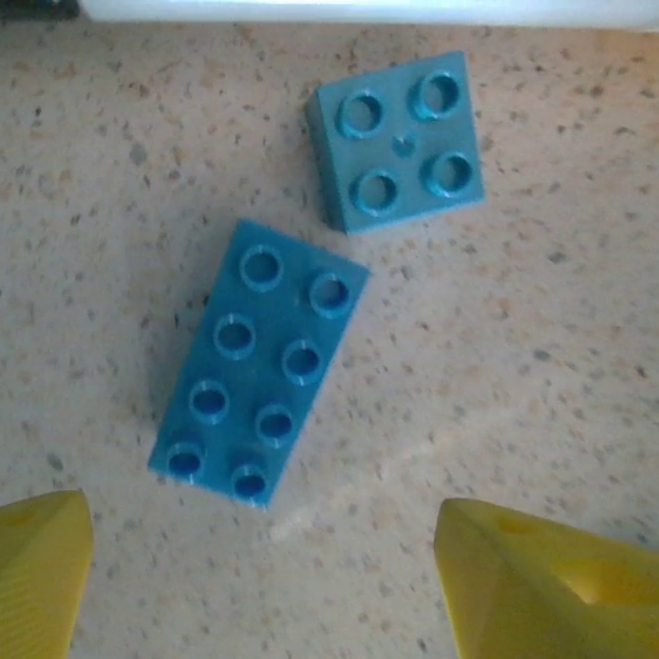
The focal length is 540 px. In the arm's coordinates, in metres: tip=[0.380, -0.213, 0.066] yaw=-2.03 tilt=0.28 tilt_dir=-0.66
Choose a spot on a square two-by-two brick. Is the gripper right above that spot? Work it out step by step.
Square two-by-two brick: pixel (400, 137)
Where the gripper would land: (255, 450)
Gap right in the picture ≈ 0.031 m
Gap up in the picture ≈ 0.069 m
Picture right, in the arm's axes = (cos(yaw), sin(yaw)) = (cos(-2.03), sin(-2.03)) = (-0.443, -0.896)
Picture up, in the arm's axes = (-sin(yaw), cos(yaw)) = (0.896, -0.443)
Move = gap right × picture right + gap up × picture up = 0.031 × (-0.443, -0.896) + 0.069 × (0.896, -0.443) = (0.048, -0.058) m
Target = tip + move = (0.380, -0.213) + (0.048, -0.058) = (0.428, -0.271) m
Distance to move = √(0.048² + (-0.058)²) = 0.075 m
Lined up (within 0.02 m)? 0.075 ≥ 0.02, so no
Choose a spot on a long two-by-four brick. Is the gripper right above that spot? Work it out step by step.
Long two-by-four brick: pixel (258, 364)
Where the gripper would land: (255, 450)
Gap right in the picture ≈ 0.001 m
Gap up in the picture ≈ 0.021 m
Picture right, in the arm's axes = (cos(yaw), sin(yaw)) = (cos(-2.03), sin(-2.03)) = (-0.443, -0.896)
Picture up, in the arm's axes = (-sin(yaw), cos(yaw)) = (0.896, -0.443)
Move = gap right × picture right + gap up × picture up = 0.001 × (-0.443, -0.896) + 0.021 × (0.896, -0.443) = (0.018, -0.010) m
Target = tip + move = (0.380, -0.213) + (0.018, -0.010) = (0.398, -0.223) m
Distance to move = √(0.018² + (-0.010)²) = 0.021 m
Lined up (within 0.02 m)? 0.021 ≥ 0.02, so no
